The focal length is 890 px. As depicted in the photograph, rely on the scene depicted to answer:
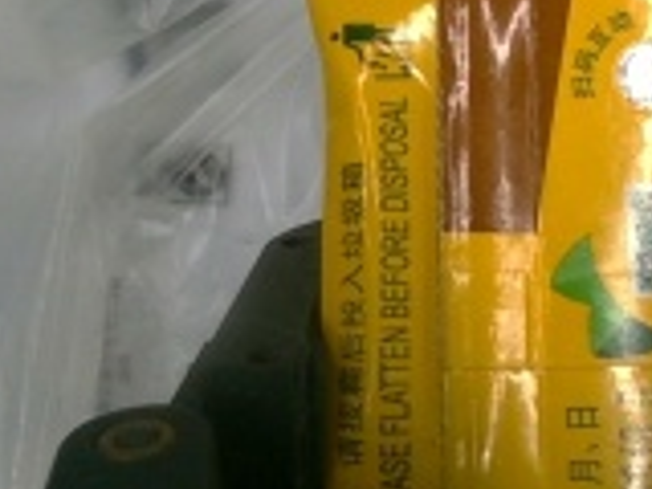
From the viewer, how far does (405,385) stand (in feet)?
0.262

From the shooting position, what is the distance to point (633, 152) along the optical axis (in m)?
0.078

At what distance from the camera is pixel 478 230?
0.078 metres

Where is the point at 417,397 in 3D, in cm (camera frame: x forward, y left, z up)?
(7.9, -0.8, -1.4)

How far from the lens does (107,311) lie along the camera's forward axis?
220 millimetres

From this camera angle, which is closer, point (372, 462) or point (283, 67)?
point (372, 462)

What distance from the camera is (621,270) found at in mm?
76

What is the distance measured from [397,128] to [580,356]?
27 millimetres

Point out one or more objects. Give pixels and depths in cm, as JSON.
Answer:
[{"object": "yellow drink carton", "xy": [544, 323], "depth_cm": 7.7}]

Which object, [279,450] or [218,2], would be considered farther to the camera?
[218,2]

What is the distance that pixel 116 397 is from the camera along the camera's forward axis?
21.9cm

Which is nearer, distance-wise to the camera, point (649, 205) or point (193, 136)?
point (649, 205)

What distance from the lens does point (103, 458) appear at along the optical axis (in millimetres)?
69

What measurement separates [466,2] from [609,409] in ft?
0.128

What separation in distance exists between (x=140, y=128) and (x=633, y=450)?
0.533 ft

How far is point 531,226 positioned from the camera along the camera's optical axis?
0.078m

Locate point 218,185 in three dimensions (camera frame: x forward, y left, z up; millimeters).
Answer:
(221, 25, 14)

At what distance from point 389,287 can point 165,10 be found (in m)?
0.127
